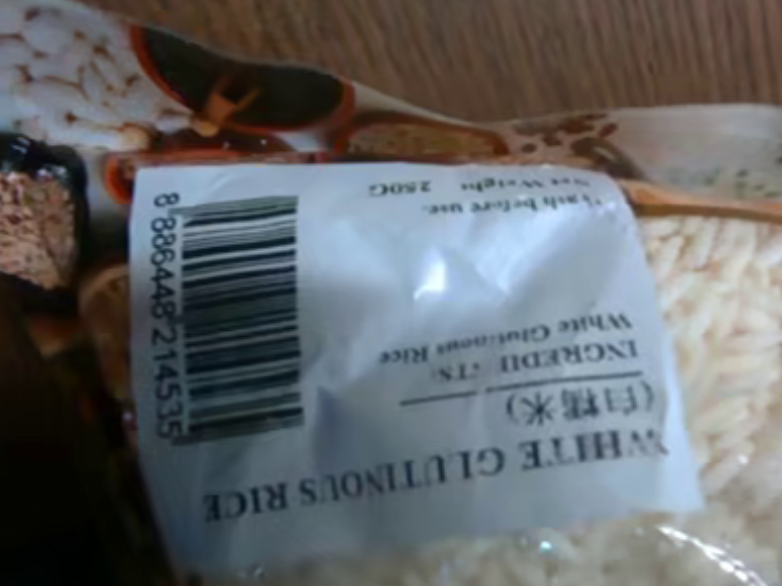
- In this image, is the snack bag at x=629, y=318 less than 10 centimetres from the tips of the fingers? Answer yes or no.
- yes
